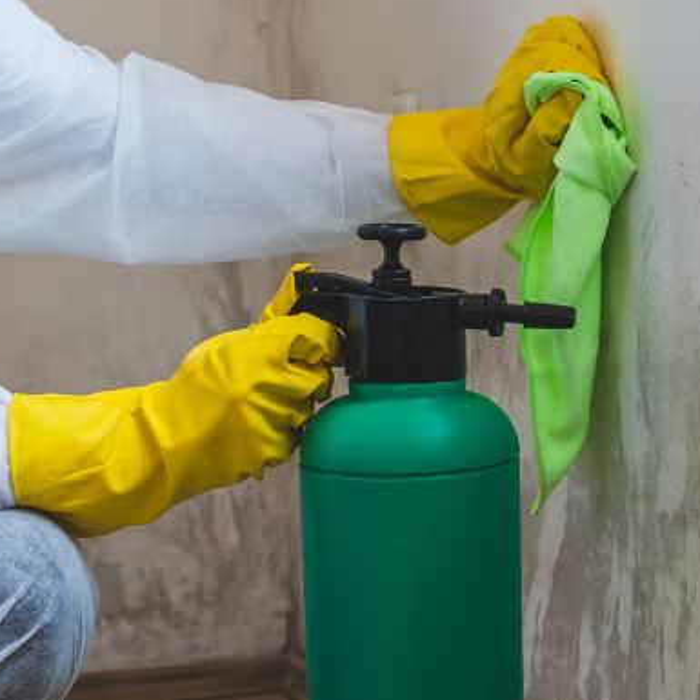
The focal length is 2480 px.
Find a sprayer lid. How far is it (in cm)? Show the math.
Location: (411, 315)
Endpoints: (299, 300), (571, 326)
Size in pixels = sqrt((571 - 299)^2 + (326 - 300)^2) = 273 px
Physical size ≈ 15.9 cm
Depth = focal length * physical size / size in pixels = 2480 * 15.9 / 273 = 144.4 cm
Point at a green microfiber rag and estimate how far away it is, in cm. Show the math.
Location: (570, 270)
Endpoints: (537, 510), (584, 77)
Size in pixels = sqrt((584 - 537)^2 + (510 - 77)^2) = 436 px
Physical size ≈ 26.7 cm
Depth = focal length * physical size / size in pixels = 2480 * 26.7 / 436 = 151.9 cm
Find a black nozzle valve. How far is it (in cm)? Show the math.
Location: (511, 313)
Endpoints: (459, 310), (573, 319)
Size in pixels = sqrt((573 - 459)^2 + (319 - 310)^2) = 114 px
Physical size ≈ 6.7 cm
Depth = focal length * physical size / size in pixels = 2480 * 6.7 / 114 = 145.8 cm
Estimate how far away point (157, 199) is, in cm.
167.3
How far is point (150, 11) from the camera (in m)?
2.198
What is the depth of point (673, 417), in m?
1.482
